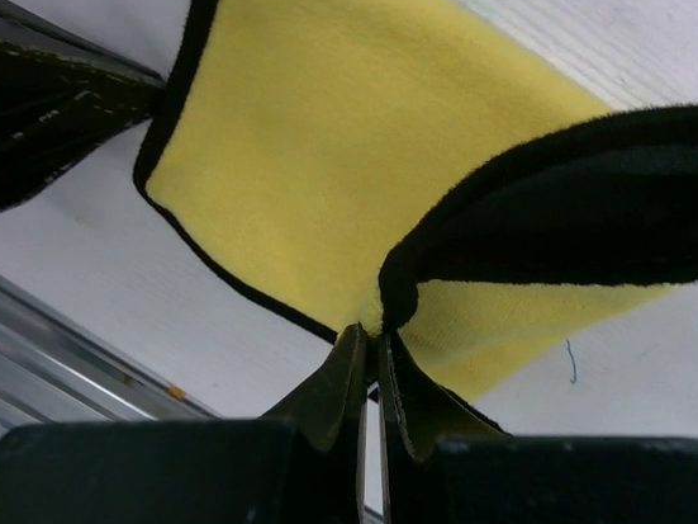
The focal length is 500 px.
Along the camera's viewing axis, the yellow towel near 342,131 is 20.2 cm out.
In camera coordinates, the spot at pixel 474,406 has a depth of 23.8 cm.
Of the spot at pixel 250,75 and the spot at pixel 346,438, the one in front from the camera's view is the spot at pixel 346,438.
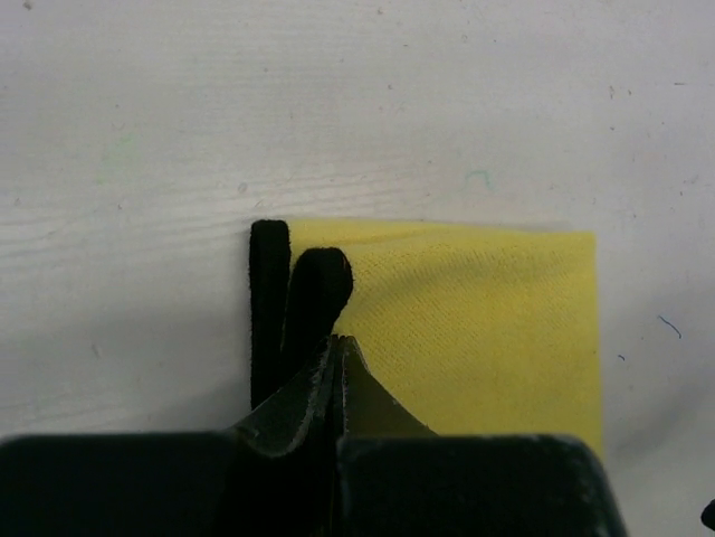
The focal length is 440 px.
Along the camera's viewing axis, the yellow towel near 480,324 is 18.4 cm out.
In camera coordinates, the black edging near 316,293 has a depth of 14.5 cm.
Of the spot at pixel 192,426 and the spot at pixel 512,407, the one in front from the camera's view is the spot at pixel 192,426.
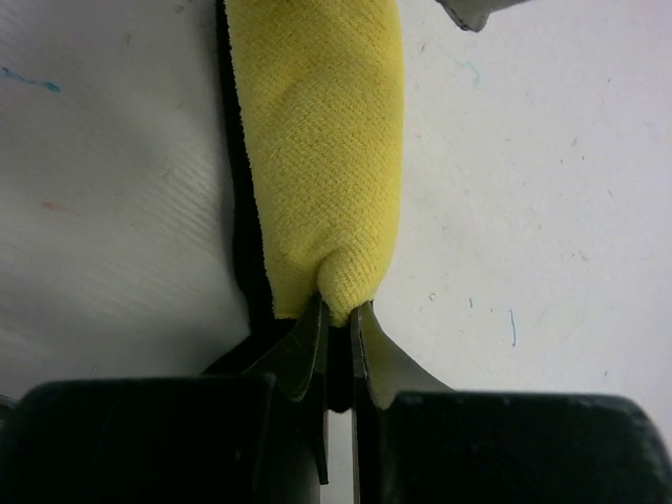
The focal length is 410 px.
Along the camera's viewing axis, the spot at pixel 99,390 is 3.4 cm out.
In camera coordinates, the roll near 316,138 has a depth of 12.4 cm.
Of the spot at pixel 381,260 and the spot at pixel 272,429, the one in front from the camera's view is the spot at pixel 272,429.
